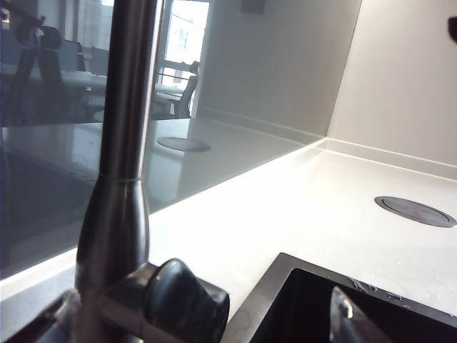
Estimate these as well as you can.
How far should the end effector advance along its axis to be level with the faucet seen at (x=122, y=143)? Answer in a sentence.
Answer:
The remaining forward travel before the fingers are even with the faucet seen at (x=122, y=143) is 9.3 cm.
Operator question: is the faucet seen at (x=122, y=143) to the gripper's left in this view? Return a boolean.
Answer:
true
